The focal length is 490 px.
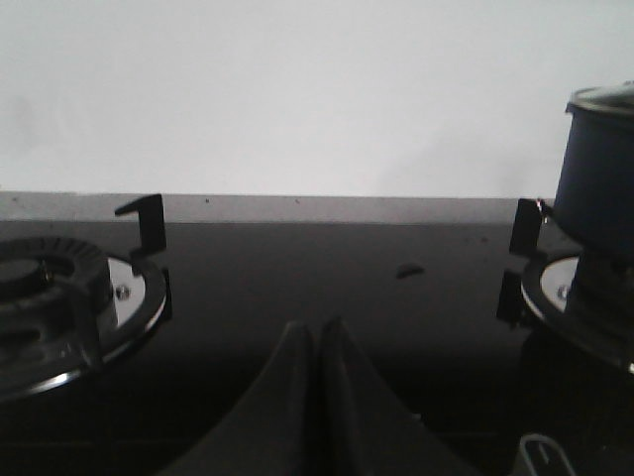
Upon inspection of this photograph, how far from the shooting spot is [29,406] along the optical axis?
25.8 cm

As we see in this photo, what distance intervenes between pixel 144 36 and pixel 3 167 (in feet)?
0.724

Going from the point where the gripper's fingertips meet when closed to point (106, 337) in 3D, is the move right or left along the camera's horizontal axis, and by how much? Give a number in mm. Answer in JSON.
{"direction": "left", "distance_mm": 127}

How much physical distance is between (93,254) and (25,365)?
0.091 metres

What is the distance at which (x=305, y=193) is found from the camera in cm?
57.7

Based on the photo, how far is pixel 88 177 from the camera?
1.826ft

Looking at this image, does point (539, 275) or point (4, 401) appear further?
point (539, 275)

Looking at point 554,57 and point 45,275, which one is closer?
point 45,275

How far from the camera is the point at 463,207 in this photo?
554mm

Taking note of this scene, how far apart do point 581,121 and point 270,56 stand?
1.046ft

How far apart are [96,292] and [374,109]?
0.349m

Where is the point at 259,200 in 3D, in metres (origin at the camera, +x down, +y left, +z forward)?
(-0.020, 0.067, 0.557)

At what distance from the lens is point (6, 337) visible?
11.04 inches

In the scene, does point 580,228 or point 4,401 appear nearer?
point 4,401

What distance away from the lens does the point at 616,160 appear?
0.272 meters

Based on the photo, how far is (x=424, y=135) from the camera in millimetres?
557

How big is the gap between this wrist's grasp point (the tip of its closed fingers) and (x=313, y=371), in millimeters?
14

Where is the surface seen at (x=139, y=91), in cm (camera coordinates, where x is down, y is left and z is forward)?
(-13.4, 18.9, 52.1)

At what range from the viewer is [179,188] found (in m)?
0.566

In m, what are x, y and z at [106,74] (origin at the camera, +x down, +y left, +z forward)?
(-0.150, 0.220, 0.514)

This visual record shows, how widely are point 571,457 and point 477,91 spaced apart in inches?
15.82

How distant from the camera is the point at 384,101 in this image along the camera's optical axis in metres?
0.540

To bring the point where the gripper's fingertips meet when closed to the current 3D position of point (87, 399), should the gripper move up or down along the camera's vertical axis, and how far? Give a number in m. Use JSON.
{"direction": "down", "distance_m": 0.063}

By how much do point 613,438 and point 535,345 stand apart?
7.5cm

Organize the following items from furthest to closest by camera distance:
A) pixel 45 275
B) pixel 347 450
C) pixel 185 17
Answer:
pixel 185 17 > pixel 45 275 > pixel 347 450

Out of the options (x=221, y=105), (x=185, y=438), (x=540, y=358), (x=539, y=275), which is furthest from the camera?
(x=221, y=105)

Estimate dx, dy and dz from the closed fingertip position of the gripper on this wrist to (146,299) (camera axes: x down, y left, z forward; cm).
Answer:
(2.3, 11.8, 22.3)
